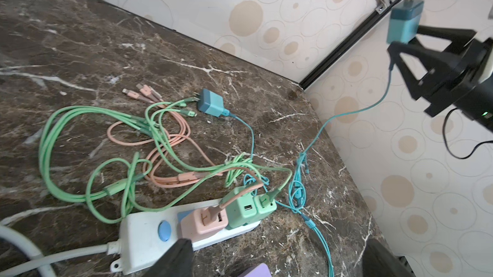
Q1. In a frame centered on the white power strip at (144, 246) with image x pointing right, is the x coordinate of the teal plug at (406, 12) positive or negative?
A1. positive

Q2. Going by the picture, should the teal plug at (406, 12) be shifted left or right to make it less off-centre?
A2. left

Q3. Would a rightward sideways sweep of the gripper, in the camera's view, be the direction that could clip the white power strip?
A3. no

